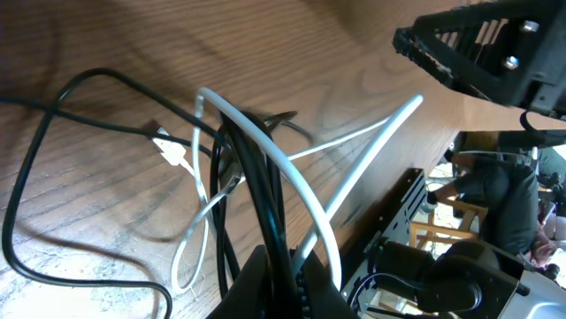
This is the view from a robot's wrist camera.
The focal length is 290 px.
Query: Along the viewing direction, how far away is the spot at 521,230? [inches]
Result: 59.0
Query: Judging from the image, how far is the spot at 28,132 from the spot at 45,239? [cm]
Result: 5.8
